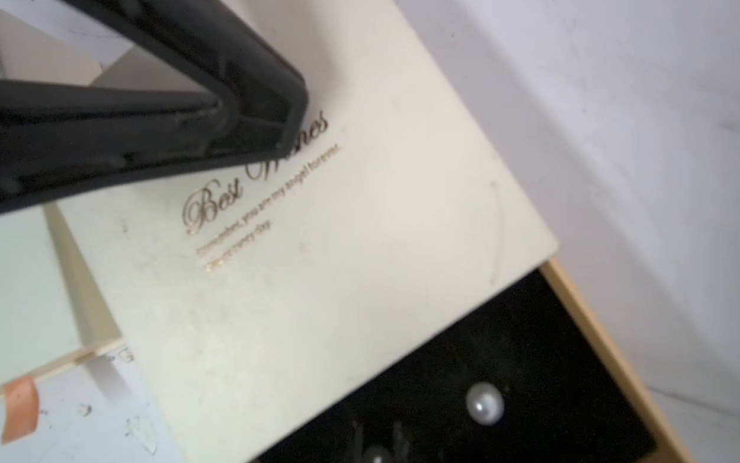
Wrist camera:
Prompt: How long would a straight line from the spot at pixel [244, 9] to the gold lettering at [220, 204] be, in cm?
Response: Around 4.3 centimetres.

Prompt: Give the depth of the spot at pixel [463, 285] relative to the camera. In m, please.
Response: I'd say 0.080 metres.

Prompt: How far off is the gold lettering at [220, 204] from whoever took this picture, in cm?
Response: The camera is 9.1 centimetres from the gold lettering at [220, 204].

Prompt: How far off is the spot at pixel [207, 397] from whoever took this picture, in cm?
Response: The spot at pixel [207, 397] sits about 8.9 centimetres away.

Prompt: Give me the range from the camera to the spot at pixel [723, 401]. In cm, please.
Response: 10.1 centimetres from the camera.

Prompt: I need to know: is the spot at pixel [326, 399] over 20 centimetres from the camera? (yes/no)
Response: No.

